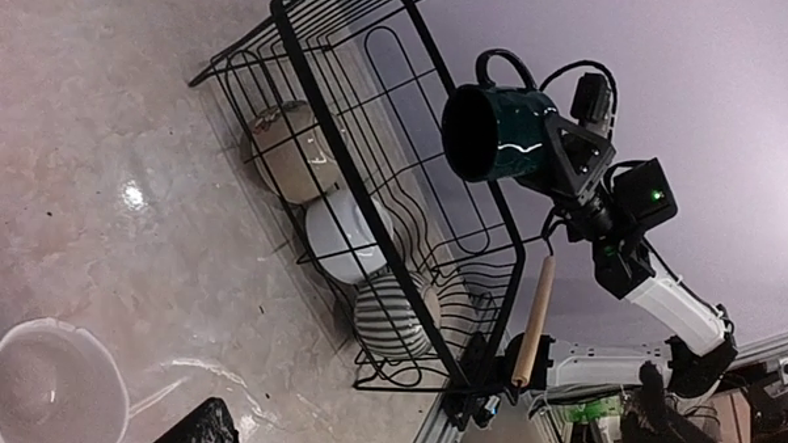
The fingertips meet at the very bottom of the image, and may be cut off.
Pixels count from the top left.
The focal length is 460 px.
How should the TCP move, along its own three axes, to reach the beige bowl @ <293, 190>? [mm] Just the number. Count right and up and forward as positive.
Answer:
[-131, -113, 358]
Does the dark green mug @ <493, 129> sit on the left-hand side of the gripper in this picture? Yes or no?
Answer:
no
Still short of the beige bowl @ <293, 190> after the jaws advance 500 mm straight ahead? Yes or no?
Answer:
no
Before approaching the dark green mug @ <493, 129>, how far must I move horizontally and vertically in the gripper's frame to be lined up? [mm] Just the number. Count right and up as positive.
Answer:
[64, -36]
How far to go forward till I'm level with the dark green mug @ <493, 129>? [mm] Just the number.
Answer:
321
